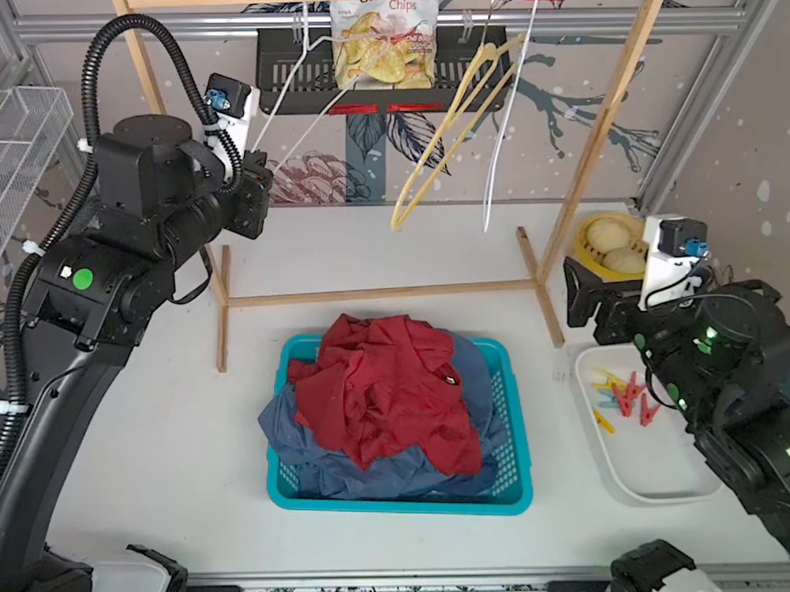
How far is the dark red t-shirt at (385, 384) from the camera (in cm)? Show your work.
True size: about 18.4 cm
Edges: (385, 316), (385, 451)
Size in pixels = 451 - 316 = 135 px
Focal length: about 570 px
Distance = focal length * true size / size in pixels = 570 * 18.4 / 135 = 77.7 cm
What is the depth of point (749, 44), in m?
0.96
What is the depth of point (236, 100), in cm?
49.5
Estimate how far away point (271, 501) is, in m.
0.75
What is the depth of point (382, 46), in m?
0.87
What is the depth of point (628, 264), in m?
1.04
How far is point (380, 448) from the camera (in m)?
0.79
